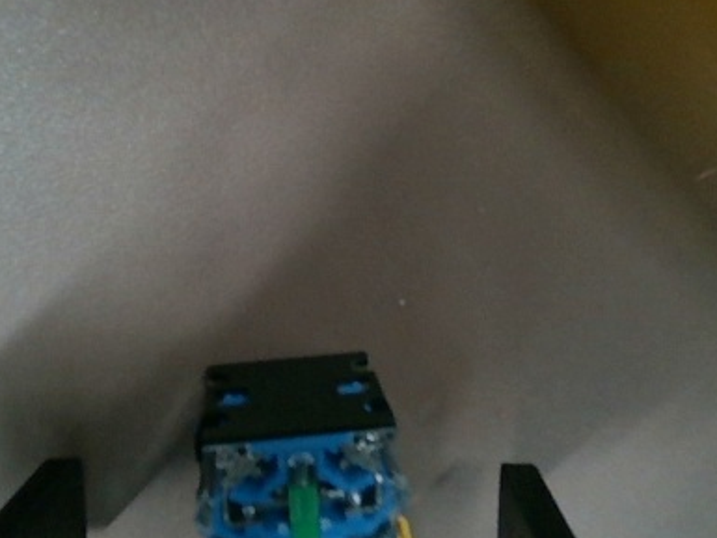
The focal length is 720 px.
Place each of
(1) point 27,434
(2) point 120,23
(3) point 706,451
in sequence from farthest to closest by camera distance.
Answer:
(3) point 706,451 → (1) point 27,434 → (2) point 120,23

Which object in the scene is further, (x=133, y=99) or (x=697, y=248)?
(x=697, y=248)

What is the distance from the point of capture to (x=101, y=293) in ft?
0.44

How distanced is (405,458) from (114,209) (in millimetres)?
79

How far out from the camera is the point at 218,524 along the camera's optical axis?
0.12 metres

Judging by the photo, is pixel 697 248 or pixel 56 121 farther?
pixel 697 248

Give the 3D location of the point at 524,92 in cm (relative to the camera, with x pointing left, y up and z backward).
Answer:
(-3.1, 3.3, -13.3)

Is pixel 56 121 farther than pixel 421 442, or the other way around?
pixel 421 442

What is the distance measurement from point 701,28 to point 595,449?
0.299 feet

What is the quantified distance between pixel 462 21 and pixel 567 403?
84 millimetres

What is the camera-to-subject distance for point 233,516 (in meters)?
0.12

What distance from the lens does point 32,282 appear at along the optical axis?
13.2 centimetres

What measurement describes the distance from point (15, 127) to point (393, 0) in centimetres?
6.9

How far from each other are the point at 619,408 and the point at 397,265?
0.06 metres

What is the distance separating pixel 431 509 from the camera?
16.2 cm

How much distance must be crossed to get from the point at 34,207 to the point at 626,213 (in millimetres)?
113

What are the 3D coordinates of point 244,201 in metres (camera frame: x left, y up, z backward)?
(0.021, 0.012, -0.133)

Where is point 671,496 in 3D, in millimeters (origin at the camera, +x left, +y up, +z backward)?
(-72, -52, -171)

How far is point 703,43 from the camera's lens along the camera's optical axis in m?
0.13

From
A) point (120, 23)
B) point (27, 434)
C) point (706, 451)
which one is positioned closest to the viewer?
point (120, 23)

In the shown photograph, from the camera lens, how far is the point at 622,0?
12.8cm

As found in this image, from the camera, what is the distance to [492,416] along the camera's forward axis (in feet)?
0.51

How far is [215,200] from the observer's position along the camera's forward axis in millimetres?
132
